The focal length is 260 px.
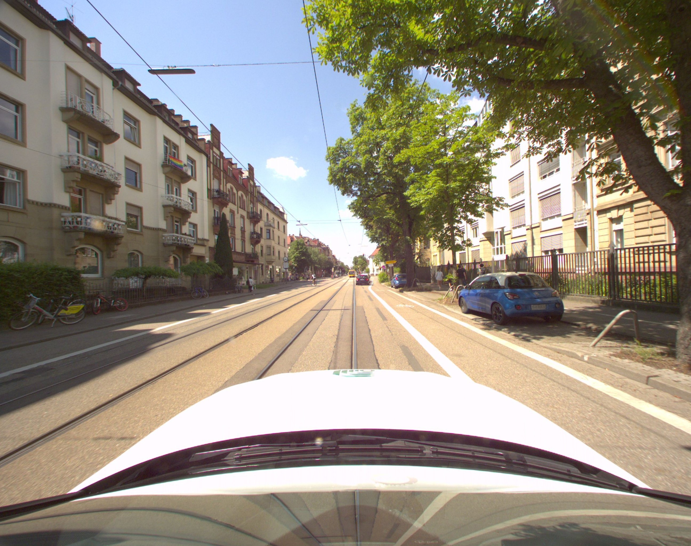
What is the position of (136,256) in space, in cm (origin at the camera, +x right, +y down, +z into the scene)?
(-1753, -121, 2115)

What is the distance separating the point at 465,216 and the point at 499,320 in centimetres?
808

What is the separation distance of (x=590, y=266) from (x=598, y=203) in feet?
30.1

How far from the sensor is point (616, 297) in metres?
8.87

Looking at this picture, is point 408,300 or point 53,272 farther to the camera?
point 408,300

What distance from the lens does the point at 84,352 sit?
5711 mm

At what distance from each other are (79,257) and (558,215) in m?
34.5

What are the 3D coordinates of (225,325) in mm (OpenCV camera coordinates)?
(-3961, 1694, 8210)

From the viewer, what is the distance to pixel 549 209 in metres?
19.5

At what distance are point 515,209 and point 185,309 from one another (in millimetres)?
26716

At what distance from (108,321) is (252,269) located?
115 ft

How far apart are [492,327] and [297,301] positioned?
1043 cm

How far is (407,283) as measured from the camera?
21668 mm

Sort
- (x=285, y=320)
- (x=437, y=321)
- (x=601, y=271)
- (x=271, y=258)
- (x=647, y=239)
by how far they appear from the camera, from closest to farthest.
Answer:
(x=437, y=321), (x=285, y=320), (x=601, y=271), (x=647, y=239), (x=271, y=258)

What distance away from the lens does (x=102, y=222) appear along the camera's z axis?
642 inches

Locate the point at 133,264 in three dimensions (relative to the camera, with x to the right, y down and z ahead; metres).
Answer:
(-17.62, -0.53, 20.98)

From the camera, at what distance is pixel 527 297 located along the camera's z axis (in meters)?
7.04

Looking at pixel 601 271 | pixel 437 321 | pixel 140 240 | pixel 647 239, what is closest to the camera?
pixel 437 321

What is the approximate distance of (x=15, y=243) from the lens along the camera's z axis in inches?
527

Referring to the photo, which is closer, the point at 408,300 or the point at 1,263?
the point at 1,263

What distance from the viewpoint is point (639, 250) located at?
13.1 meters

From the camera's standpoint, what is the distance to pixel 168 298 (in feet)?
54.1

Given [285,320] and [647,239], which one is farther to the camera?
[647,239]
